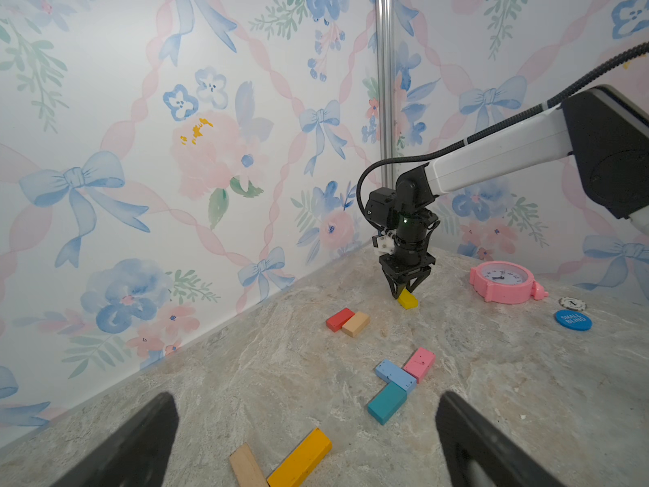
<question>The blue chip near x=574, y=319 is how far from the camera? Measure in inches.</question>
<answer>20.7 in.</answer>
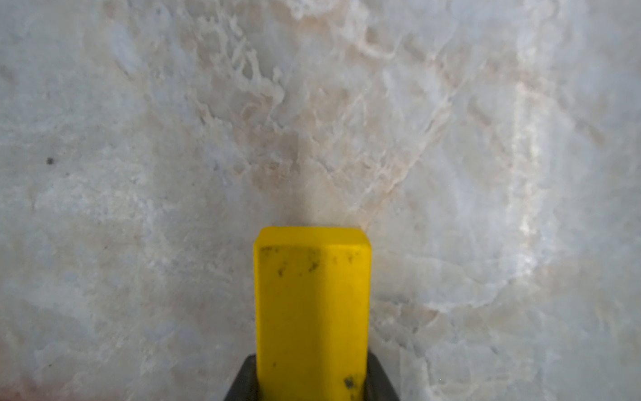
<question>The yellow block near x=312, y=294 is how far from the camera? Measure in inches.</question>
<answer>3.0 in.</answer>
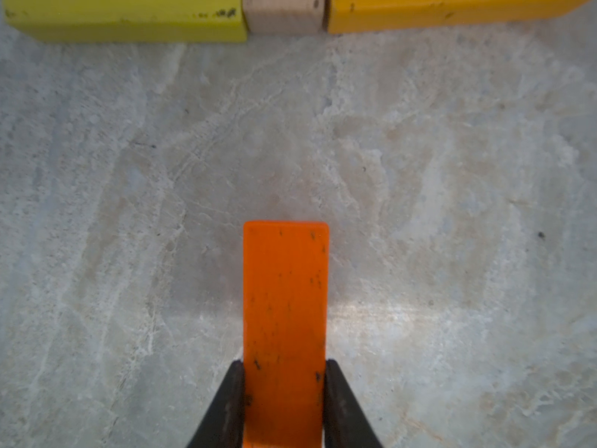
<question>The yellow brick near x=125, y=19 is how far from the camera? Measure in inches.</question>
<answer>3.5 in.</answer>
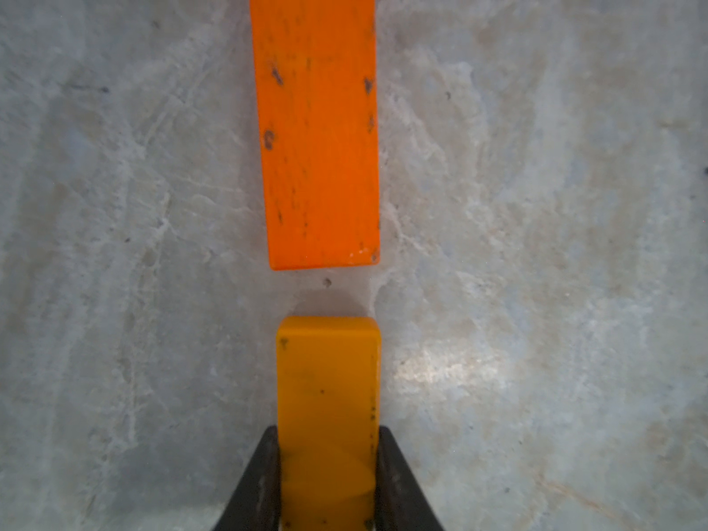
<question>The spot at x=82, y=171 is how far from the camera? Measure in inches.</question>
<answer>3.0 in.</answer>
